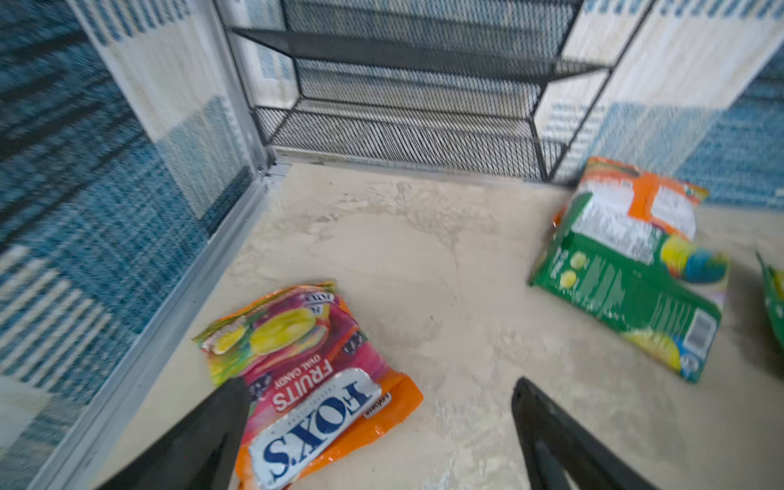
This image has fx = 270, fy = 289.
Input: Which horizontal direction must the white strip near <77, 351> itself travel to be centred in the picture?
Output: right
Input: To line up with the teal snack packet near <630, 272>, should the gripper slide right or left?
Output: right
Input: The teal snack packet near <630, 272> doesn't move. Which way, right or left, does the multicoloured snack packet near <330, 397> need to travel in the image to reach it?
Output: right
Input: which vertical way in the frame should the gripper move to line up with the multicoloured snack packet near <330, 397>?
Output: down
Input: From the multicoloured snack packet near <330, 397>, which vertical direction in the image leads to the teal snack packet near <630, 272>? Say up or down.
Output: up
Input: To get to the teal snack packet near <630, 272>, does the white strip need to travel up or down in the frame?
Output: up
